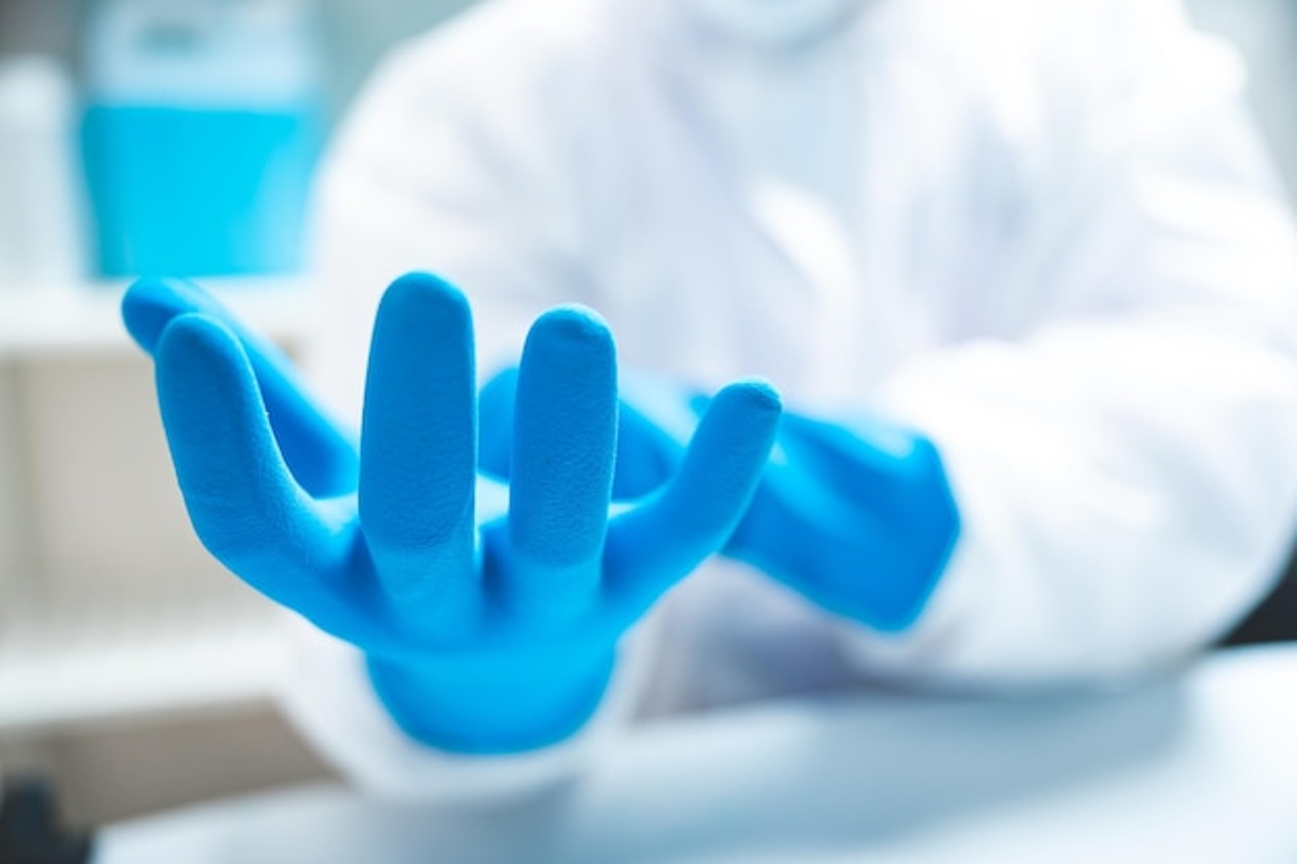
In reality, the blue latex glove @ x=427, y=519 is twelve centimetres wide.
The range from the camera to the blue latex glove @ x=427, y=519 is thirty-five centimetres.
